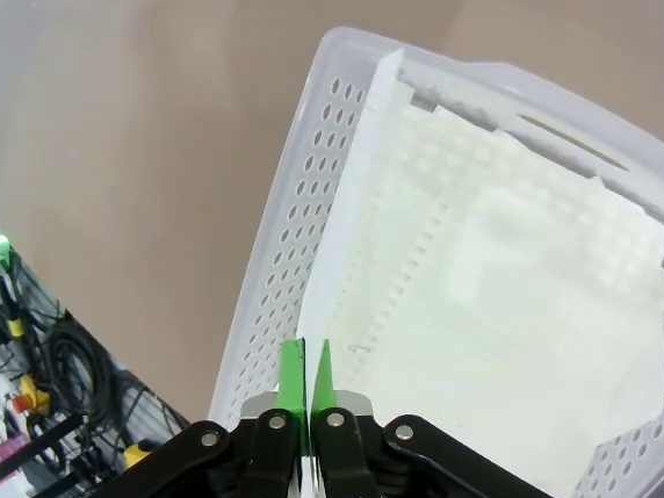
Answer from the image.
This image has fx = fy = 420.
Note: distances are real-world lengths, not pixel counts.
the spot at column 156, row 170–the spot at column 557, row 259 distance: 11 inches
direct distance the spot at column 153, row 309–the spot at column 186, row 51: 8 inches
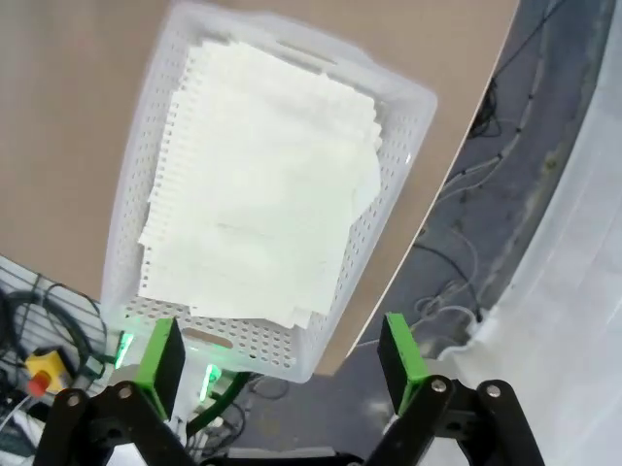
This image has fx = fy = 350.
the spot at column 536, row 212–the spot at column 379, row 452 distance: 64 inches
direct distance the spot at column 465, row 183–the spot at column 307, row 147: 46 inches
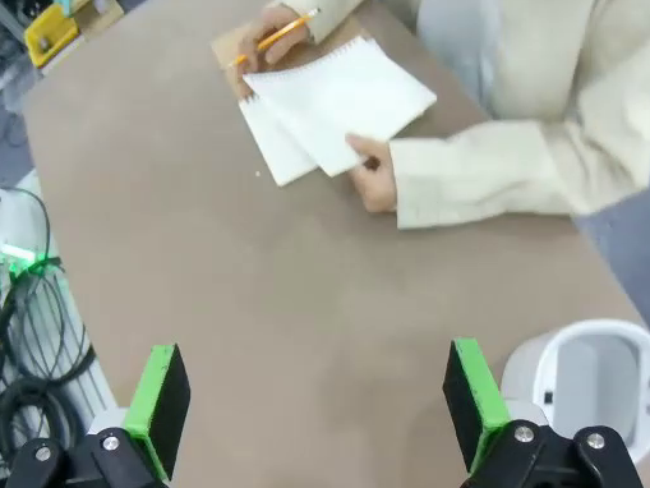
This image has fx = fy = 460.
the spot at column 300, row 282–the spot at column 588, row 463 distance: 18 inches
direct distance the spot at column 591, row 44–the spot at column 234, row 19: 20 inches
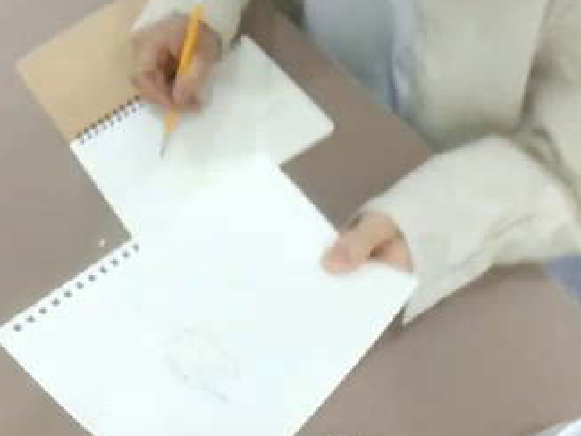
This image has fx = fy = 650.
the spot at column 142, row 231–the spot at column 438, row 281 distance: 10 inches
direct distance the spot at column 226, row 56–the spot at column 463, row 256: 12 inches
